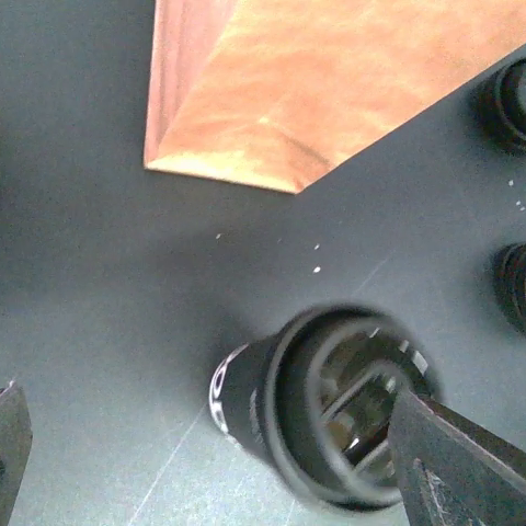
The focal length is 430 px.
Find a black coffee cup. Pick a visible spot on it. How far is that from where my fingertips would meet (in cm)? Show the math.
Where the fingertips would meet: pixel (210, 414), depth ~ 9.6 cm
Black coffee cup: pixel (302, 397), depth ~ 16.5 cm
Ahead = object depth - fingertip depth = 16.5 - 9.6 = 6.9 cm
Right of the fingertips ~ 3.6 cm
Down from the fingertips ~ 1.8 cm
Distance = sqrt(ahead**2 + right**2 + down**2) = sqrt(6.9**2 + 3.6**2 + 1.8**2) = 8.0 cm
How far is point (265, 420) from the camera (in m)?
0.173
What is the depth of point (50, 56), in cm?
28.7
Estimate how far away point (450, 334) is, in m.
0.349
